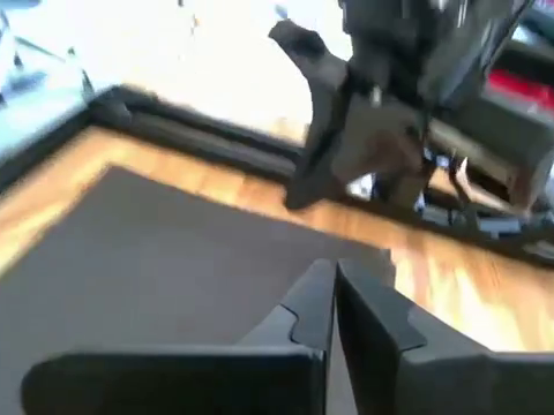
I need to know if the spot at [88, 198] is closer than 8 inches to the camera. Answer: nope
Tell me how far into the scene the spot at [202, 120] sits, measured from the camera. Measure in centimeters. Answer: Looking through the camera, the spot at [202, 120] is about 46.2 centimeters away.
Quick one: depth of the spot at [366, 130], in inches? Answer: From where the picture was taken, the spot at [366, 130] is about 8.4 inches away.
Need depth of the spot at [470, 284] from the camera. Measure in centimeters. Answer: The z-distance from the camera to the spot at [470, 284] is 39.1 centimeters.
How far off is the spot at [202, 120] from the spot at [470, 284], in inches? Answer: Straight-line distance, the spot at [470, 284] to the spot at [202, 120]: 14.2 inches.
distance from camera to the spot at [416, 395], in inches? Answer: The spot at [416, 395] appears at a camera distance of 1.8 inches.
